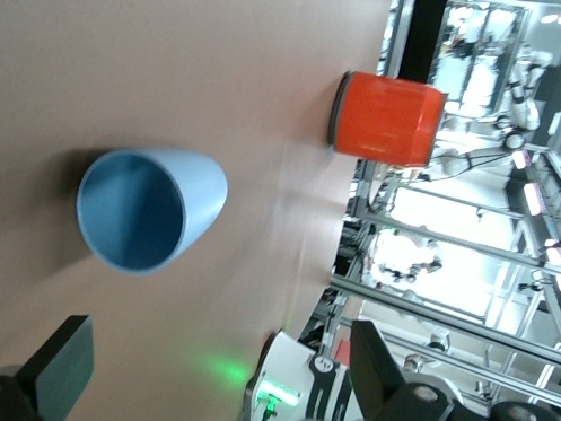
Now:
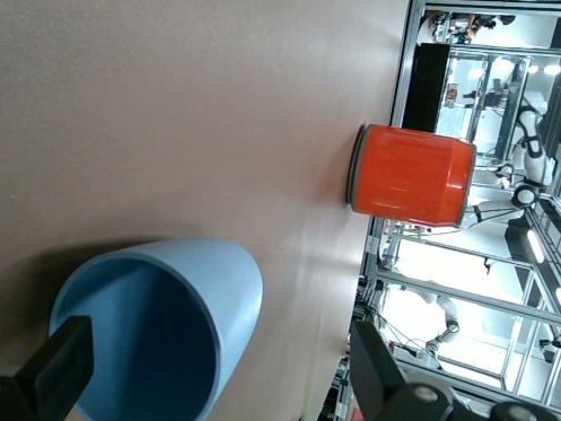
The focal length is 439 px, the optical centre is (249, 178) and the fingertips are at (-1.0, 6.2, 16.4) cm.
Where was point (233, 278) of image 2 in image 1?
[204, 181]
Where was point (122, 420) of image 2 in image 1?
[124, 258]
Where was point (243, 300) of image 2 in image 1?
[209, 198]
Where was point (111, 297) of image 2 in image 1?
[119, 182]
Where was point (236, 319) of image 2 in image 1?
[201, 208]
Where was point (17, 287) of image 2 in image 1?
[38, 175]
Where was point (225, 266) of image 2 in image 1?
[200, 172]
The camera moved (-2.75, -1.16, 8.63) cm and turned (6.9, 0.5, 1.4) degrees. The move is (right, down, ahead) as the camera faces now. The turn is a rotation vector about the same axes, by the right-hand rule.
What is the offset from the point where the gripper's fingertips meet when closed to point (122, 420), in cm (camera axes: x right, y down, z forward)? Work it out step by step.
In image 1: (124, 258)
Lens distortion: small
Corrected for the turn = (124, 258) rotated by (-6.9, -0.5, -1.4) degrees = (119, 318)
Parallax in y = 318 - 420 = -102 px
Pixels from centre = 318 - 178 = 140 px
Depth = (focal length × move down - pixels from centre × move ahead) / parallax = (439 × (-1.16) - 140 × 8.63) / (-102) = (-509.24 - 1208.2) / (-102) = -1717.44 / (-102) = 16.8 cm
Right of the camera = (x - centre x) × depth / focal length = (122 - 249) × 16.8 / 439 = -4.9 cm
Down from the camera = (y - centre y) × depth / focal length = (420 - 178) × 16.8 / 439 = 9.3 cm
From the fingertips = (right, down, depth) - fingertips = (-4.9, 9.3, 16.8) - (-1.0, 6.2, 16.4) = (-3.9, 3.1, 0.4) cm
Between the fingers? no
